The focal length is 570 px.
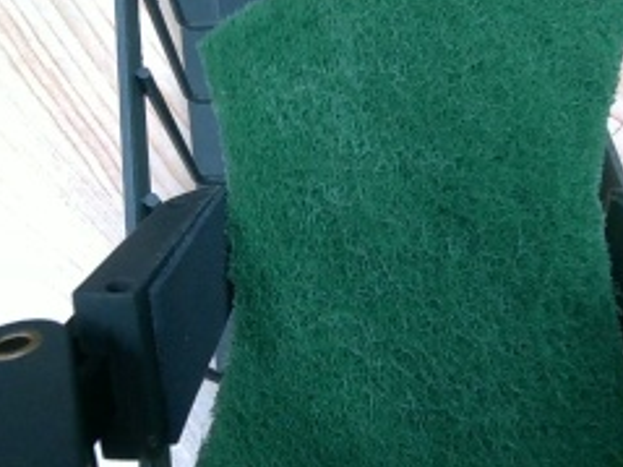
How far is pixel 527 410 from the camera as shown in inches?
3.00

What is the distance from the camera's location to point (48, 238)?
0.208 meters

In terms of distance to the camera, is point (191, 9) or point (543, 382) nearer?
point (543, 382)

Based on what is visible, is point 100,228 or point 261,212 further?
point 100,228

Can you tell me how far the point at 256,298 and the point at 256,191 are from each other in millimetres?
16

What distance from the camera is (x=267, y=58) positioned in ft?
0.290

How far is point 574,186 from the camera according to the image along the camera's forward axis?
79 millimetres

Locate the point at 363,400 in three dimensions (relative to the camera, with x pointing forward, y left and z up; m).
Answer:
(0.080, -0.007, -0.023)

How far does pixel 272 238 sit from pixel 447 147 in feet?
0.097

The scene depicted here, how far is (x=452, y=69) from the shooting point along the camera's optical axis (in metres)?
0.083

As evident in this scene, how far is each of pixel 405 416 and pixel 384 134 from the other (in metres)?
0.040

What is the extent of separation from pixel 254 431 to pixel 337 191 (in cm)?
3.6

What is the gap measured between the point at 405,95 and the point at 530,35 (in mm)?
21

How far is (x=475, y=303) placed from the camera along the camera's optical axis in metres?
0.079

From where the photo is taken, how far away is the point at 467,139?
0.267 ft

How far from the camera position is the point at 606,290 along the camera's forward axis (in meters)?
0.077

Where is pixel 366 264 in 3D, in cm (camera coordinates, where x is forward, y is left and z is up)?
(8.2, -0.8, -0.4)

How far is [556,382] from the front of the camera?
0.076m

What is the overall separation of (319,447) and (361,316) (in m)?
0.019

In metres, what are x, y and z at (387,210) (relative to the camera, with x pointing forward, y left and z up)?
(0.083, -0.011, 0.003)

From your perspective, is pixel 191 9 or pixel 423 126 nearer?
pixel 423 126
